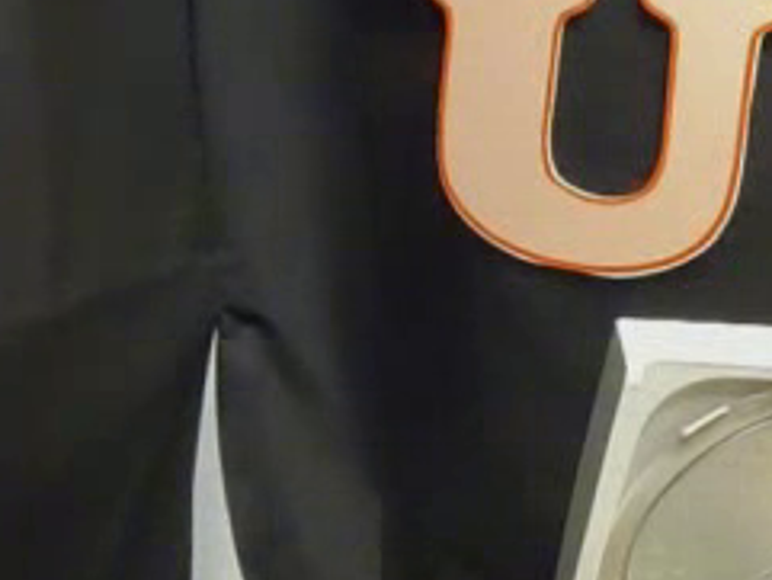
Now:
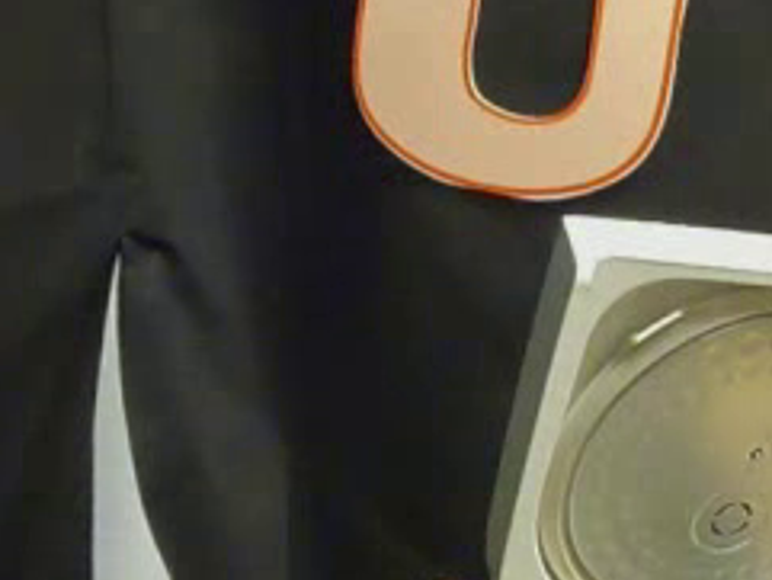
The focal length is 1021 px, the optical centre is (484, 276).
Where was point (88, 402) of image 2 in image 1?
[187, 472]
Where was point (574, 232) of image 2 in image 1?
[626, 335]
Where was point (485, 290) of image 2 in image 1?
[566, 362]
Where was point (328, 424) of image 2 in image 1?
[419, 487]
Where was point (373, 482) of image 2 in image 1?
[462, 543]
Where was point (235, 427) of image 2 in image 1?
[330, 489]
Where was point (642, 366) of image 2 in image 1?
[692, 456]
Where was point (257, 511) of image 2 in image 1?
[351, 568]
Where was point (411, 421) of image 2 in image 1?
[499, 485]
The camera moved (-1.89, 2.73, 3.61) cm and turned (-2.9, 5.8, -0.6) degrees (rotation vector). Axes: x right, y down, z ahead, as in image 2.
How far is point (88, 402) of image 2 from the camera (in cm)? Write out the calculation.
Match in image 1: (187, 472)
Lens distortion: too large to triangulate
Depth by eye ≈ 93.8 cm
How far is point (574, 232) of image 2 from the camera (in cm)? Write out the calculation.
Match in image 1: (626, 335)
Lens distortion: too large to triangulate
Depth by eye ≈ 41.0 cm
